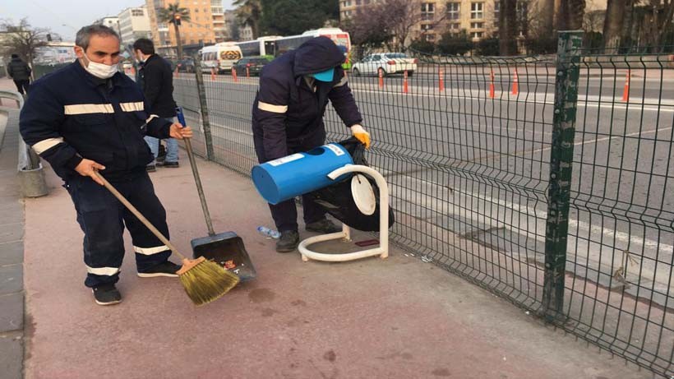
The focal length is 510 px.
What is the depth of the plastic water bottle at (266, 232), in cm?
441.2
